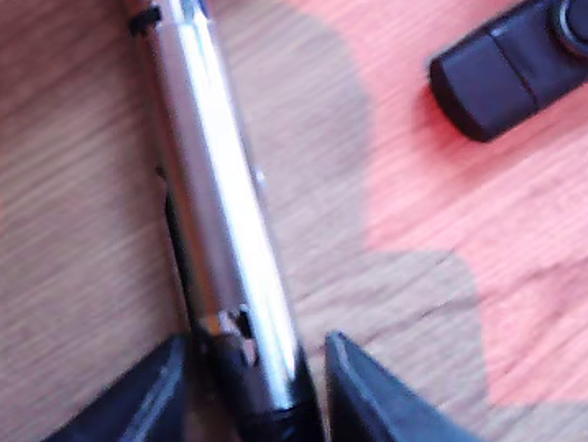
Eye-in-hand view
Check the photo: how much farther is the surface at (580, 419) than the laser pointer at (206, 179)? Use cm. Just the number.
2.1

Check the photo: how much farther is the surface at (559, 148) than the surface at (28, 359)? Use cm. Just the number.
2.1

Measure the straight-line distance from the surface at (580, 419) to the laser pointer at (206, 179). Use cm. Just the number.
8.6

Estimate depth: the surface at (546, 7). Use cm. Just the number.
14.6

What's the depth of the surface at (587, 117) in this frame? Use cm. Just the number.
15.5

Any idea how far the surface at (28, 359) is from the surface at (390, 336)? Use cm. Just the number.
6.8

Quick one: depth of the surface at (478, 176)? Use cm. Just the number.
15.1

